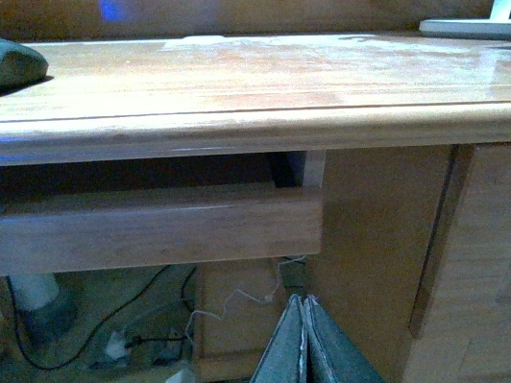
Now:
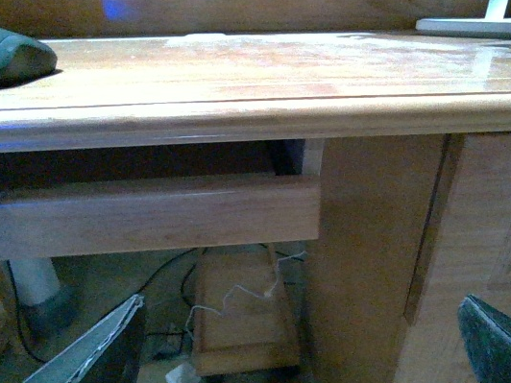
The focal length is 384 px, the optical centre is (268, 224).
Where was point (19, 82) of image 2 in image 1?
[7, 90]
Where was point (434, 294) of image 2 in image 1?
[440, 307]
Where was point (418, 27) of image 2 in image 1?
[422, 28]
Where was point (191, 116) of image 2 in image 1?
[186, 128]
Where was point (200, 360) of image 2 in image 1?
[200, 366]
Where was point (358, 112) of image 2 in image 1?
[362, 123]
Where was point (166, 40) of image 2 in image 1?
[163, 43]
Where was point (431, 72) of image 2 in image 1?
[437, 78]
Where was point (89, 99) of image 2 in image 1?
[79, 110]
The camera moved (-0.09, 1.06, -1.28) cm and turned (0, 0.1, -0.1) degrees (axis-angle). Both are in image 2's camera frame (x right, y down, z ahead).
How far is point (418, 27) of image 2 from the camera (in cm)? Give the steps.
In image 1: (422, 28)
Lens distortion: small
Corrected for the turn = (422, 28) rotated by (0, -0.1, 0.1) degrees = (422, 28)
Shift in x = 422 - 418 = 4 px, too small to triangulate
Depth ≈ 72.7 cm
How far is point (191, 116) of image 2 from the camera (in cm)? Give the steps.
In image 1: (186, 128)
Lens distortion: small
Corrected for the turn = (186, 128) rotated by (0, -0.1, 0.1) degrees = (185, 128)
Shift in y = 128 - 116 = 12 px
Pixels from centre = 128 - 224 = -96 px
Depth = (focal length × move down - pixels from centre × move ahead) / shift = (384 × 1.06 - (-96) × (-1.28)) / 12 = (407.04 - 122.88) / 12 = 284.16 / 12 = 23.7 cm
